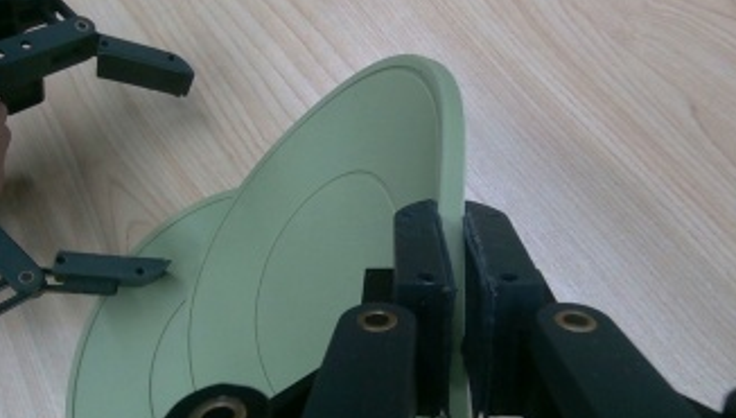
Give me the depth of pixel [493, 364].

That's 7.8 centimetres.

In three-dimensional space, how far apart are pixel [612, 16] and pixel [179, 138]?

Around 22.4 centimetres, point to point.

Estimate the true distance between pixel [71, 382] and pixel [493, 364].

20.9 centimetres or so.

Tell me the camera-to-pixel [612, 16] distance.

22.7 centimetres from the camera.

